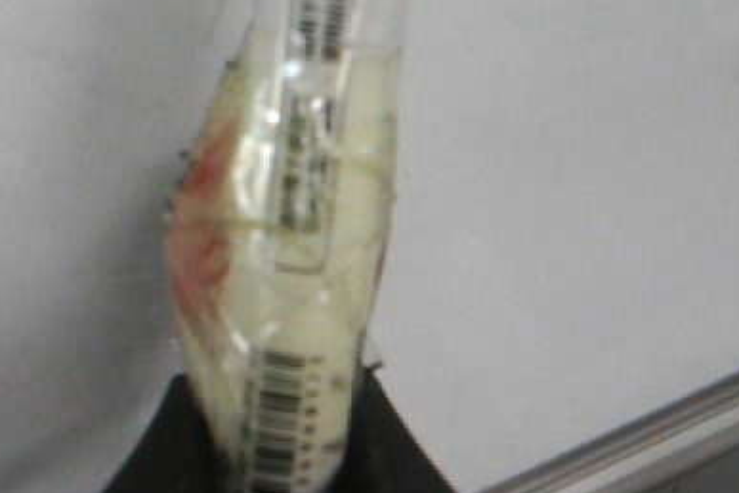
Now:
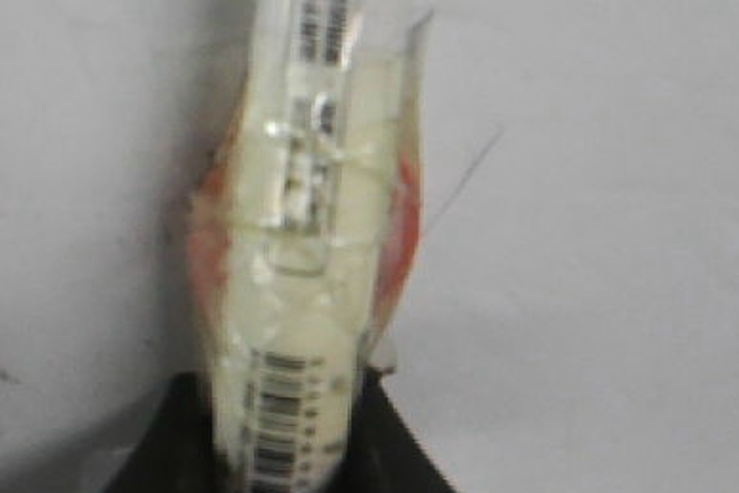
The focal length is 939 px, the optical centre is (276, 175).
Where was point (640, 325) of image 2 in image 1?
[412, 74]
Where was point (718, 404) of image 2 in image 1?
[514, 127]
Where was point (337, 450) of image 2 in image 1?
moved
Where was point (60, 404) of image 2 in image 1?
out of view
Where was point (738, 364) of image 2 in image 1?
[519, 87]
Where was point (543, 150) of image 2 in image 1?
out of view
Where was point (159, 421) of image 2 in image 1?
on the gripper
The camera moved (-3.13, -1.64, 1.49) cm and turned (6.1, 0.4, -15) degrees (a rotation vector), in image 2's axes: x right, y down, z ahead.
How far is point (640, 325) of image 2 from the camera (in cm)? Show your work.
In image 1: (412, 74)
Lens distortion: small
With the camera's turn undone = (412, 74) rotated by (-6.1, -0.4, 15) degrees = (413, 211)
Shift in x = 413 - 640 = -227 px
Pixels from centre = 413 - 276 = 137 px
Depth = (focal length * move right - pixels from centre * move ahead) / shift = (939 * (-3.13) - 137 * 1.49) / (-227) = (-2939.07 - 204.13) / (-227) = -3143.2 / (-227) = 13.8 cm
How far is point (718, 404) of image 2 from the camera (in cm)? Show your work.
In image 1: (514, 127)
Lens distortion: small
With the camera's turn undone = (514, 127) rotated by (-6.1, -0.4, 15) degrees = (499, 288)
Shift in x = 499 - 718 = -219 px
Pixels from centre = 499 - 276 = 223 px
Depth = (focal length * move right - pixels from centre * move ahead) / shift = (939 * (-3.13) - 223 * 1.49) / (-219) = (-2939.07 - 332.27) / (-219) = -3271.34 / (-219) = 14.9 cm
